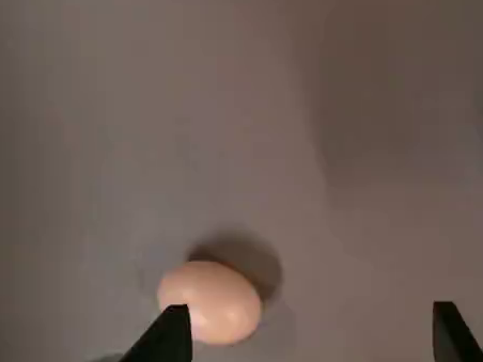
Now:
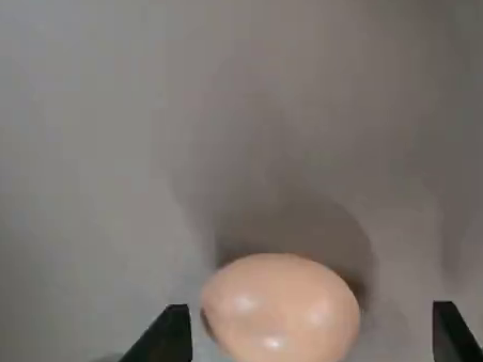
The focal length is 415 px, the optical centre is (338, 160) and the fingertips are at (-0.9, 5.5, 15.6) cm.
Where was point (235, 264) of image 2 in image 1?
[179, 267]
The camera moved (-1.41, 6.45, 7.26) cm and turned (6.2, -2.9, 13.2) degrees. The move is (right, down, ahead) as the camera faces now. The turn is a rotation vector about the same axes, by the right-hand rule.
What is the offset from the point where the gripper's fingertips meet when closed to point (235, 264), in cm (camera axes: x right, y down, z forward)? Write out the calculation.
Match in image 1: (179, 267)
Lens distortion: small
Without the rotation = (179, 267) rotated by (-6.2, 2.9, -13.2) degrees = (231, 346)
Shift in y = 346 - 264 = 82 px
Pixels from centre = 346 - 160 = 186 px
Depth = (focal length * move down - pixels from centre * move ahead) / shift = (415 * 6.45 - 186 * 7.26) / 82 = (2676.75 - 1350.36) / 82 = 1326.39 / 82 = 16.2 cm
Right of the camera = (x - centre x) * depth / focal length = (235 - 338) * 16.2 / 415 = -4.0 cm
Down from the camera = (y - centre y) * depth / focal length = (264 - 160) * 16.2 / 415 = 4.1 cm
From the fingertips = (right, down, depth) - fingertips = (-4.0, 4.1, 16.2) - (-0.9, 5.5, 15.6) = (-3.1, -1.4, 0.6) cm
If I closed now, would that point be between the fingertips? maybe
